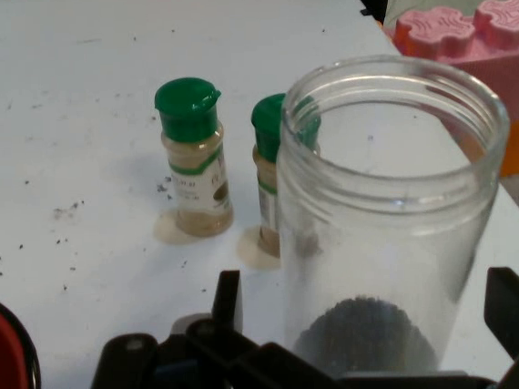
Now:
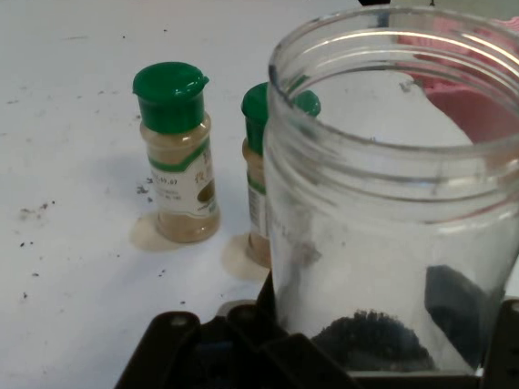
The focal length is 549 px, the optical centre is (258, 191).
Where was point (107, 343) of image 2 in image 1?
[140, 328]
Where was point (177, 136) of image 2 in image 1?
[194, 144]
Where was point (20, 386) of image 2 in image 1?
[67, 367]
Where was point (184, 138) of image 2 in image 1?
[200, 146]
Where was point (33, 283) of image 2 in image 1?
[71, 276]
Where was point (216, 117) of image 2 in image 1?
[226, 120]
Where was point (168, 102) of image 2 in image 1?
[186, 116]
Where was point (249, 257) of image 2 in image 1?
[260, 248]
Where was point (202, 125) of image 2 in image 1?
[216, 133]
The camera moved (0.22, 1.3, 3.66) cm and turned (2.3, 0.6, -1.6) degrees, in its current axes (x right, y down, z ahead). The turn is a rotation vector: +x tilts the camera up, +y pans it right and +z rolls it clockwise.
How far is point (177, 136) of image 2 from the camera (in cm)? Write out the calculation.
In image 1: (194, 144)
Lens distortion: small
Without the rotation = (194, 144) rotated by (-2.3, -0.6, 1.6) degrees = (189, 164)
Parallax in y = 164 - 136 = 28 px
Pixels from centre = 164 - 191 = -27 px
Depth = (focal length * move down - pixels from centre * move ahead) / parallax = (549 * 1.3 - (-27) * 3.66) / 28 = (713.7 - (-98.82)) / 28 = 812.52 / 28 = 29.0 cm
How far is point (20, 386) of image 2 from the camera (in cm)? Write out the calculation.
In image 1: (67, 367)
Lens distortion: small
Without the rotation = (67, 367) rotated by (-2.3, -0.6, 1.6) degrees = (53, 387)
Parallax in x = 53 - 20 = 33 px
Pixels from centre = 53 - 258 = -205 px
Depth = (focal length * move right - pixels from centre * move ahead) / parallax = (549 * 0.22 - (-205) * 3.66) / 33 = (120.78 - (-750.3)) / 33 = 871.08 / 33 = 26.4 cm
